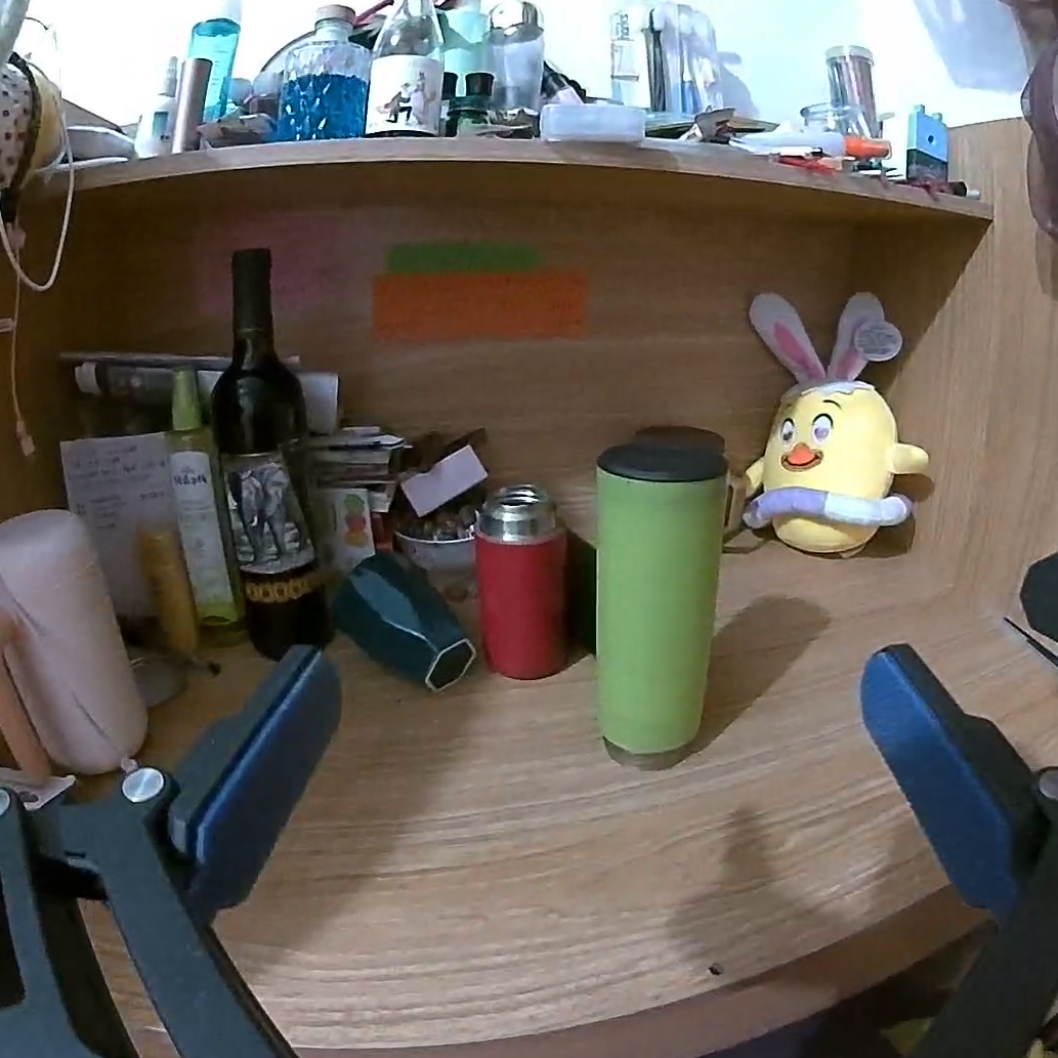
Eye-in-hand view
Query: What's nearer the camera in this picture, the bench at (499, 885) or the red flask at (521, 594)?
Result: the bench
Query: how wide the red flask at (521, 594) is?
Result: 2.3 inches
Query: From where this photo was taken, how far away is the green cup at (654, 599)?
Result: 11.9 inches
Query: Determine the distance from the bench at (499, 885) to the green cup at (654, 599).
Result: 6.4 inches
